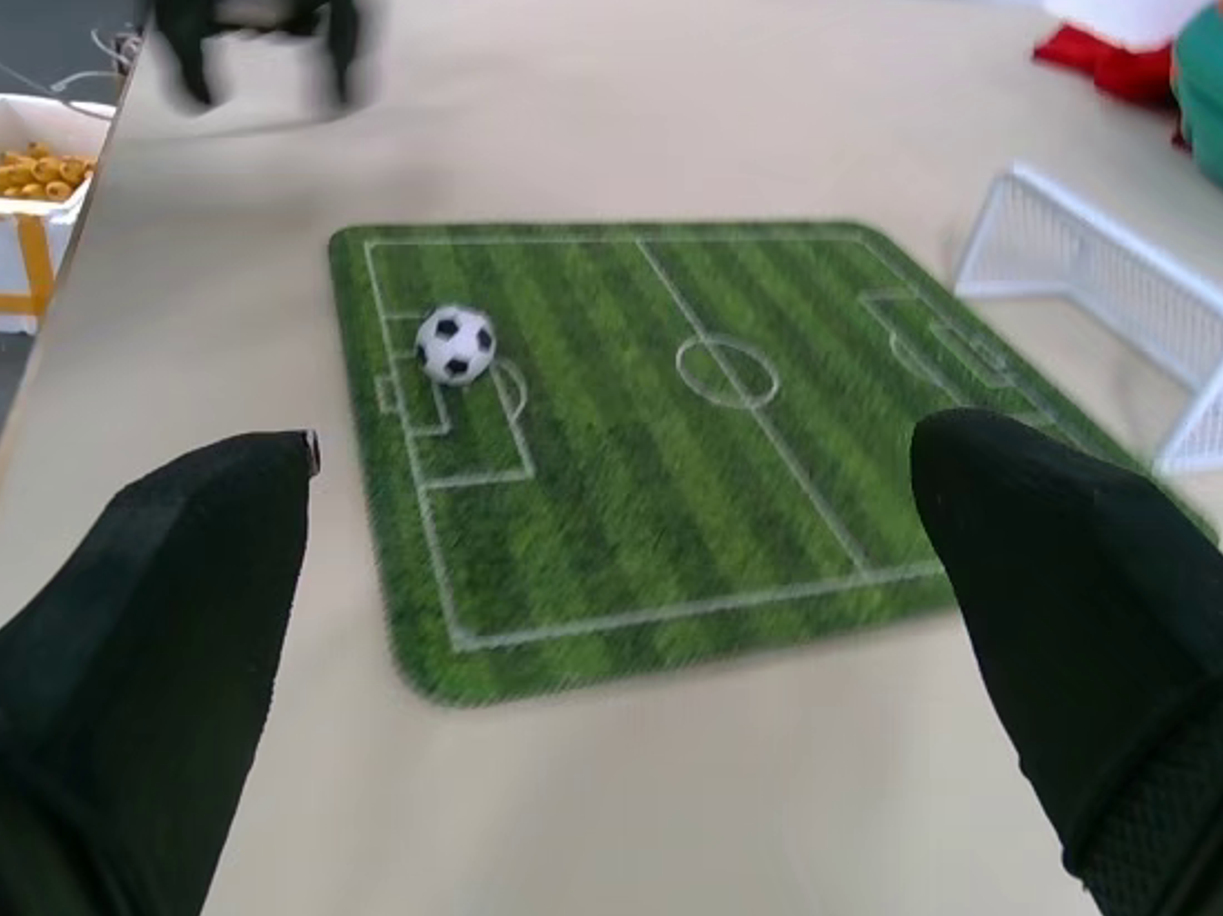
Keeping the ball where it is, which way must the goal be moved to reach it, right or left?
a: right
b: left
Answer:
b
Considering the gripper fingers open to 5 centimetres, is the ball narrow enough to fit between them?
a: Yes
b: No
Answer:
a
